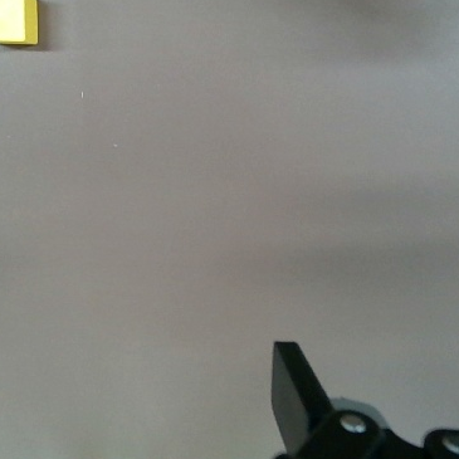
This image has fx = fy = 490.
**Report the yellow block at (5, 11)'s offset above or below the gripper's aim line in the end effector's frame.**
up 18.6 cm

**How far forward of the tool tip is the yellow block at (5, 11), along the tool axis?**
34.6 cm

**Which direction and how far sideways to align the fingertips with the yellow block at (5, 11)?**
left 14.7 cm

